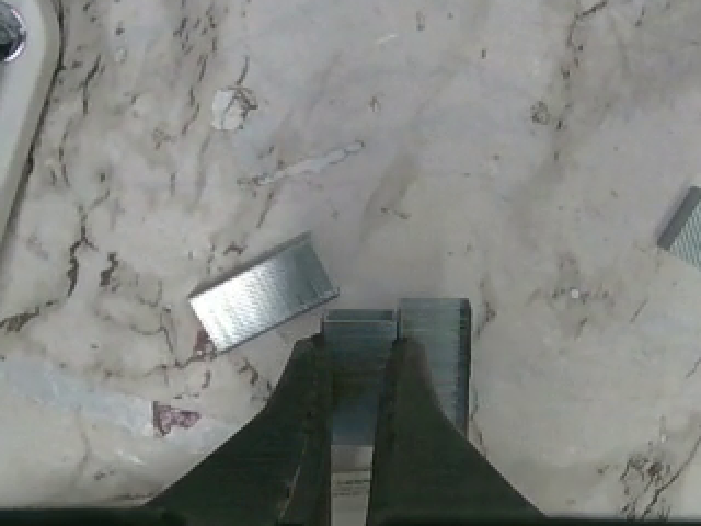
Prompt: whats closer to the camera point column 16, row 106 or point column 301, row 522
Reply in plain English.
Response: The nearer one is point column 301, row 522.

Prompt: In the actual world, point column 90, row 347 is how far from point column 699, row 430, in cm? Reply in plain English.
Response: It's about 12 centimetres.

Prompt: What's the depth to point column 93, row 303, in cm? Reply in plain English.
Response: It's roughly 17 centimetres from the lens.

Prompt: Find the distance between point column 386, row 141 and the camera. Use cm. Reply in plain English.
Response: Its depth is about 16 centimetres.

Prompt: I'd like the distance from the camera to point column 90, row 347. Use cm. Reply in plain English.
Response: 17 centimetres from the camera.

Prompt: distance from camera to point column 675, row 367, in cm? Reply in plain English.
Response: Its depth is about 17 centimetres.

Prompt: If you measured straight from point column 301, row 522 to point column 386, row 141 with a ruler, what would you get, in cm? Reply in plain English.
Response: They're about 10 centimetres apart.

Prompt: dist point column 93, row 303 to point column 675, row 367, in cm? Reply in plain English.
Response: Straight line: 11 centimetres.

